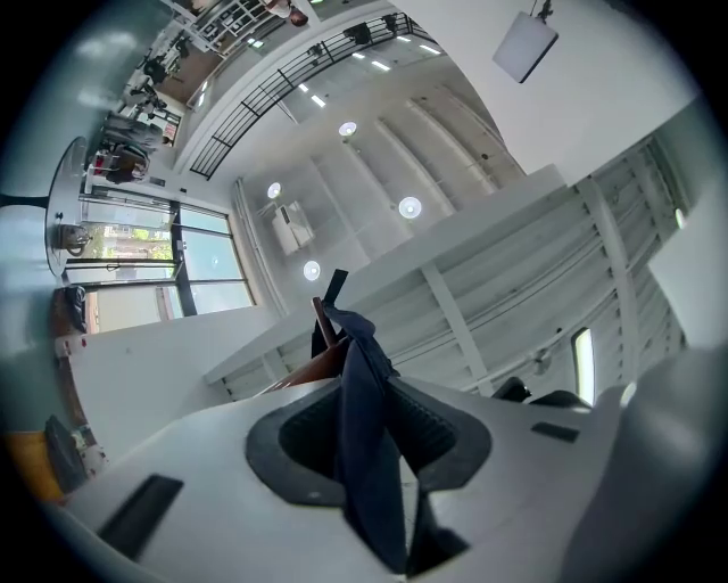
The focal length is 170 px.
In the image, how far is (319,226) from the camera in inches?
187.14

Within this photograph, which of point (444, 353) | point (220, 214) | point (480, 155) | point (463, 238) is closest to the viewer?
point (463, 238)

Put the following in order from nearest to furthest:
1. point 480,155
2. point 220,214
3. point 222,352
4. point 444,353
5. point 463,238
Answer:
point 463,238 < point 444,353 < point 222,352 < point 480,155 < point 220,214

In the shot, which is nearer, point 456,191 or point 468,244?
point 468,244

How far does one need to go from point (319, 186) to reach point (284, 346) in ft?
16.063

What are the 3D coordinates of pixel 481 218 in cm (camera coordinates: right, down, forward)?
(82.1, -55.1, 103.7)

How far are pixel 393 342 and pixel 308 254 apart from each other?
4092 millimetres

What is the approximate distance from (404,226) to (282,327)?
4102mm

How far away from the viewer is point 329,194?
4618mm

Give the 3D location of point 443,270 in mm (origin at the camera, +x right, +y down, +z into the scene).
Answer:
(634, -204, 1356)

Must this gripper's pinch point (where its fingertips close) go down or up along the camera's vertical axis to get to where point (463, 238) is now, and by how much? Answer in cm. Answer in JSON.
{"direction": "up", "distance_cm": 45.2}

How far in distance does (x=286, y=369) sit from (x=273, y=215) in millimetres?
4939

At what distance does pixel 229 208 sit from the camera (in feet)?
14.606

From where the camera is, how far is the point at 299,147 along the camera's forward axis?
4506 mm

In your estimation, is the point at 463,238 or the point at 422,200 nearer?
the point at 463,238

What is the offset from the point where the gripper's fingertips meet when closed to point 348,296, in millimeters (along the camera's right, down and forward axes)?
(-153, -40, 1247)

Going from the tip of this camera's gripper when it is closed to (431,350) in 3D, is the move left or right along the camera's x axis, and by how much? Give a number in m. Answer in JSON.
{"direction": "right", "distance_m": 0.557}

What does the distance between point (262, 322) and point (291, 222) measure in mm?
2730

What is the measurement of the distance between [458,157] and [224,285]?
757.6cm

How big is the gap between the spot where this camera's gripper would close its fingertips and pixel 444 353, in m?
1.507

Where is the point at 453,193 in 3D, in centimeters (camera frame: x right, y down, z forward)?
(251.2, -297.0, 426.9)

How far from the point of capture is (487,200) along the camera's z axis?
3.303 feet

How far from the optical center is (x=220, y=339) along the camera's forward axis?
9.027 feet

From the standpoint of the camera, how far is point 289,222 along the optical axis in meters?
4.184

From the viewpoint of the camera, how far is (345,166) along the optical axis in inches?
183.83

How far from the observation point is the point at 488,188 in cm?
392.5

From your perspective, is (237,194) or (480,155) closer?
(480,155)
